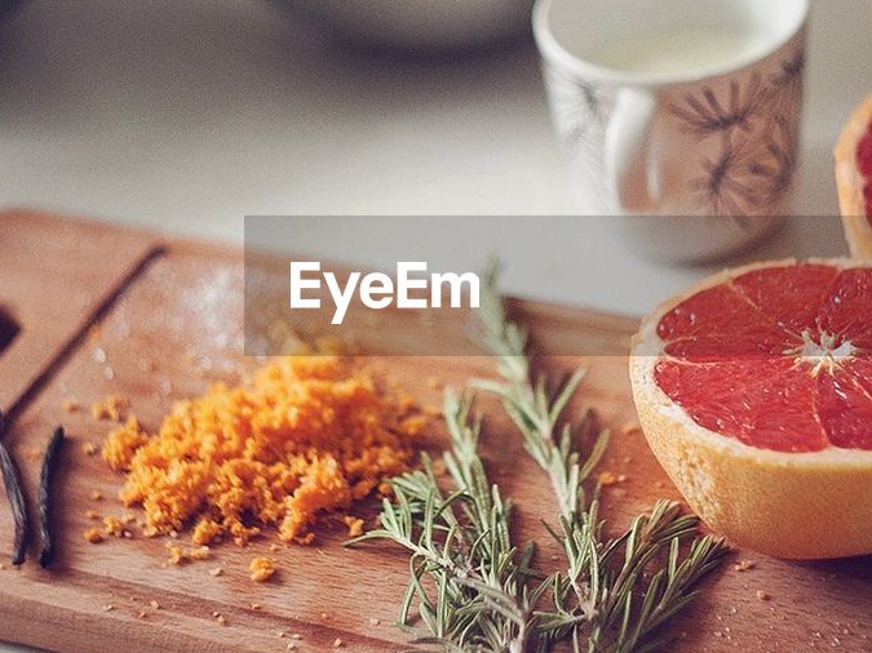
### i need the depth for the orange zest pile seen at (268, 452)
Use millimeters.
About 734 mm.

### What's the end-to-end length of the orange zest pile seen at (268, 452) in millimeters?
About 89 mm.

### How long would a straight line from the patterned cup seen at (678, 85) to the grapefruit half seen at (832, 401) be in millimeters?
About 137 mm.

